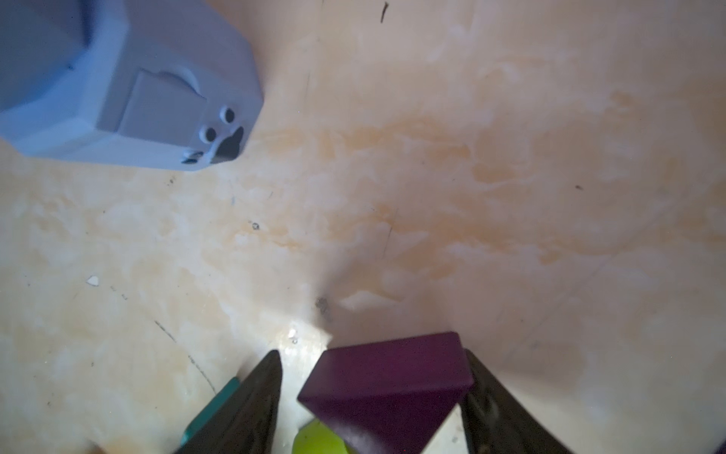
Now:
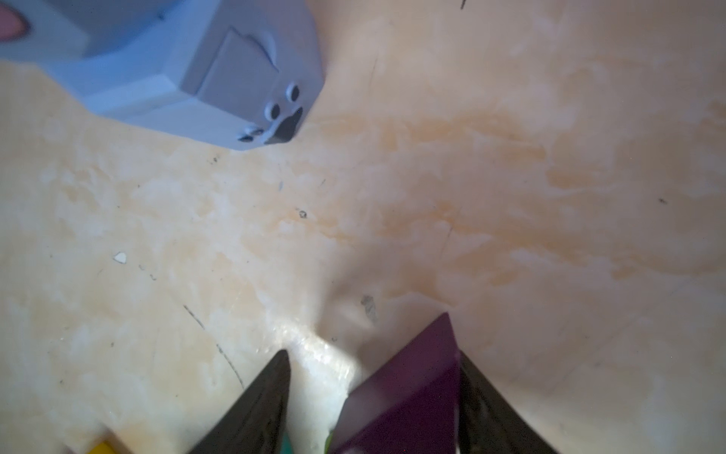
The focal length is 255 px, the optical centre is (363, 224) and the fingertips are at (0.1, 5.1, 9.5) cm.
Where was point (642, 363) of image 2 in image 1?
[575, 340]
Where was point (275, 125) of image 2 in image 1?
[214, 146]
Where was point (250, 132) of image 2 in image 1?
[189, 155]
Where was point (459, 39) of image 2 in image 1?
[382, 50]
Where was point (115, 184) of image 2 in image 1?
[82, 211]
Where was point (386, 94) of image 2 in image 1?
[321, 107]
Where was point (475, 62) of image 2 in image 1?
[399, 71]
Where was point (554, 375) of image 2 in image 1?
[497, 358]
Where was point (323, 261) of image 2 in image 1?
[278, 268]
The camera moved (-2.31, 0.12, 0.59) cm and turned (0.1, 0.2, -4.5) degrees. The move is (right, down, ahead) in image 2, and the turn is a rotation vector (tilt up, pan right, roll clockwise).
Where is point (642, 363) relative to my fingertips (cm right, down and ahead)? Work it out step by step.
Match in image 1: (575, 340)
Lens distortion: small
Corrected for the turn = (575, 340) rotated by (-0.1, -0.2, 4.5) degrees = (564, 356)
Shift in x = 564 - 642 = -78 px
Pixels from centre = 564 - 363 = 201 px
Depth = (focal length * move right - pixels from centre * move ahead) / shift = (255 * (-2.31) - 201 * 0.59) / (-78) = (-589.05 - 118.59) / (-78) = -707.64 / (-78) = 9.1 cm
Right of the camera: about 10.0 cm
Down from the camera: about 4.6 cm
Offset = (right, down, depth) - fingertips = (10.0, 4.6, 9.1) - (0.1, 5.1, 9.5) = (9.9, -0.5, -0.4) cm
Between the fingers? no
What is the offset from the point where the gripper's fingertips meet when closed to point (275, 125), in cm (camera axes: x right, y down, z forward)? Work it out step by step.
Match in image 1: (214, 146)
Lens distortion: small
Corrected for the turn = (214, 146) rotated by (-0.1, -0.2, 4.5) degrees = (219, 135)
Shift in x = 219 - 275 = -56 px
Pixels from centre = 219 - 363 = -144 px
Depth = (focal length * move right - pixels from centre * move ahead) / shift = (255 * (-2.31) - (-144) * 0.59) / (-56) = (-589.05 - (-84.96)) / (-56) = -504.09 / (-56) = 9.0 cm
Right of the camera: about -3.1 cm
Down from the camera: about -3.3 cm
Offset = (right, down, depth) - fingertips = (-3.1, -3.3, 9.0) - (0.1, 5.1, 9.5) = (-3.2, -8.4, -0.5) cm
Between the fingers? no
